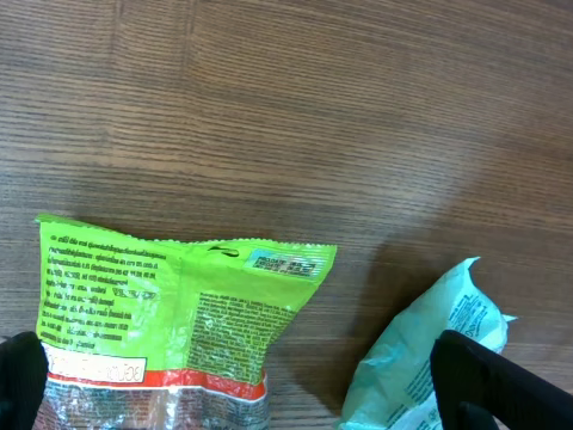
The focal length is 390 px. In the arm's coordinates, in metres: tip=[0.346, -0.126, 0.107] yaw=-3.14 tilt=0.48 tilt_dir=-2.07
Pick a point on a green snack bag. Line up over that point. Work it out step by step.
Green snack bag: at (166, 312)
Spot straight below the gripper: (191, 279)
Offset right in the picture ≈ -0.011 m
Offset up in the picture ≈ -0.015 m
Picture right, in the arm's axes = (cos(yaw), sin(yaw)) = (cos(-3.14), sin(-3.14)) = (-1.000, -0.002)
Picture up, in the arm's axes = (-sin(yaw), cos(yaw)) = (0.002, -1.000)
Move = offset right · picture right + offset up · picture up = -0.011 · (-1.000, -0.002) + (-0.015) · (0.002, -1.000) = (0.011, 0.015) m
New position = tip + move = (0.346, -0.126) + (0.011, 0.015) = (0.357, -0.111) m
Distance to move = √(0.011² + 0.015²) = 0.019 m
Already lined up (within 0.02 m)? 0.019 < 0.02, so yes
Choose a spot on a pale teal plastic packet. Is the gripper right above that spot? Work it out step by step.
Pale teal plastic packet: at (389, 398)
Spot straight below the gripper: (191, 279)
Offset right in the picture ≈ 0.111 m
Offset up in the picture ≈ -0.070 m
Picture right, in the arm's axes = (cos(yaw), sin(yaw)) = (cos(-3.14), sin(-3.14)) = (-1.000, -0.002)
Picture up, in the arm's axes = (-sin(yaw), cos(yaw)) = (0.002, -1.000)
Move = offset right · picture right + offset up · picture up = 0.111 · (-1.000, -0.002) + (-0.070) · (0.002, -1.000) = (-0.111, 0.070) m
New position = tip + move = (0.346, -0.126) + (-0.111, 0.070) = (0.235, -0.056) m
Distance to move = √((-0.111)² + 0.070²) = 0.131 m
Lined up (within 0.02 m)? 0.131 ≥ 0.02, so no
